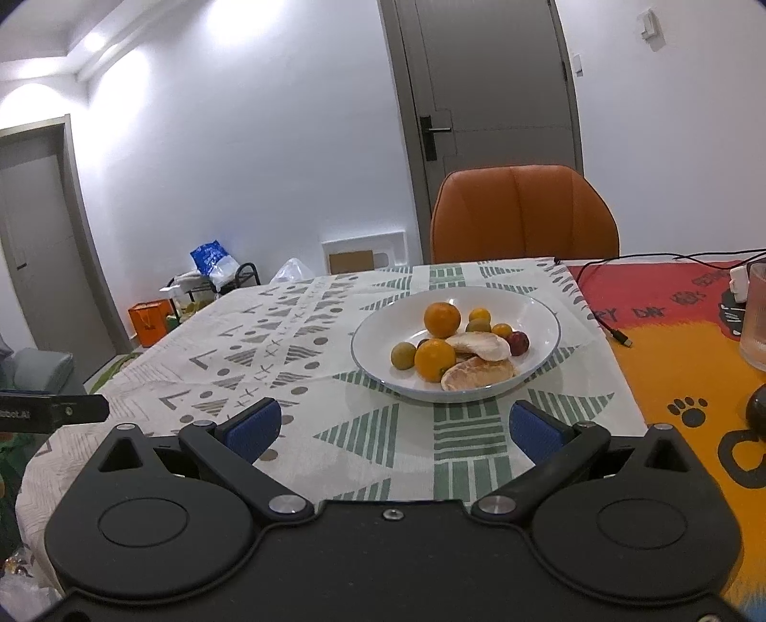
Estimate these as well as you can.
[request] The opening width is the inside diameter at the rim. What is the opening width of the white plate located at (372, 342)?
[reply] 19 centimeters
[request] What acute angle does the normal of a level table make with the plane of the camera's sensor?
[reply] 24 deg
